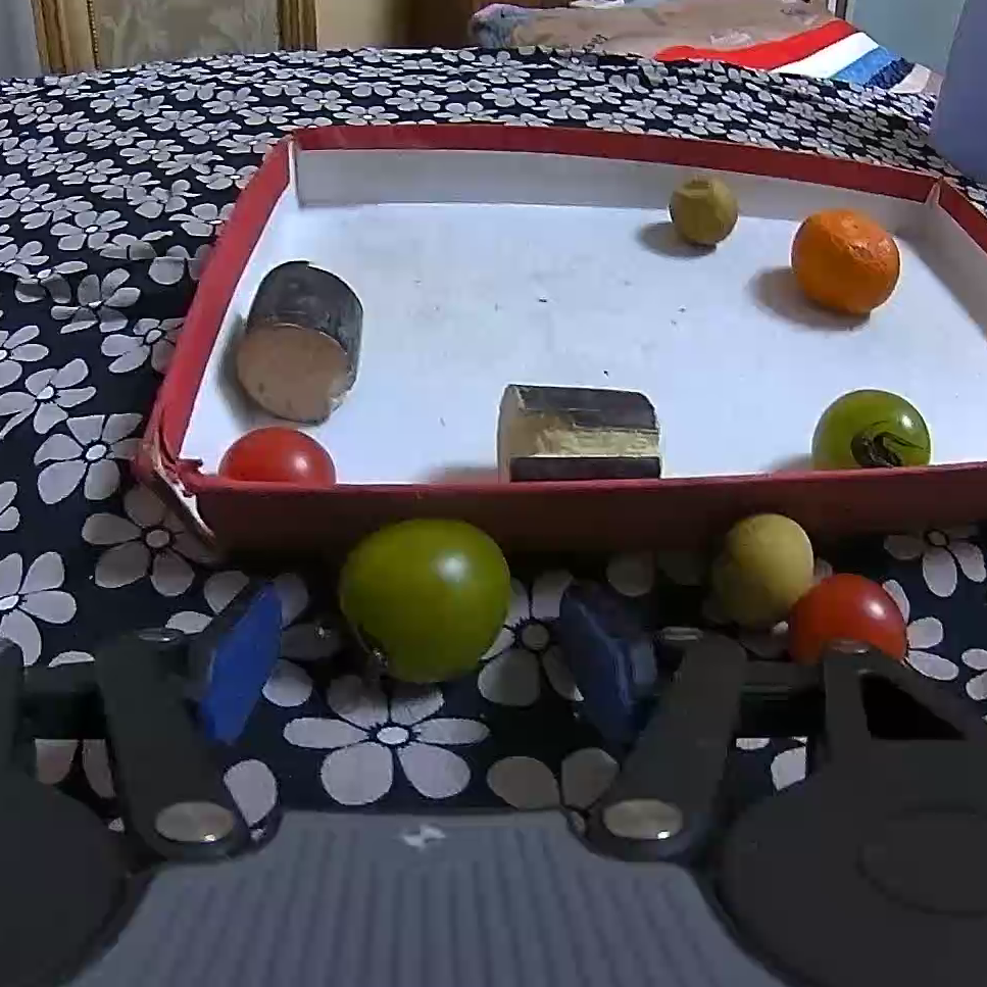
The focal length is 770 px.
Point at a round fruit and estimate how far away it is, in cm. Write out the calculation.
Pixel: (426, 584)
Endpoints: (381, 530), (481, 656)
Size in the image = √((481 − 381)² + (656 − 530)²) = 161 px
Real size ≈ 3.2 cm
Depth = focal length × real size ÷ size in the image = 770 × 3.2 ÷ 161 = 15.3 cm
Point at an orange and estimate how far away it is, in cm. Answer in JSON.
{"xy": [845, 257], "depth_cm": 24.6}
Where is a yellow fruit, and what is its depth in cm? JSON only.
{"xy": [766, 561], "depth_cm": 15.3}
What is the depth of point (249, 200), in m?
0.255
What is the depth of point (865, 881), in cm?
4.6
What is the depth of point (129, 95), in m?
0.486
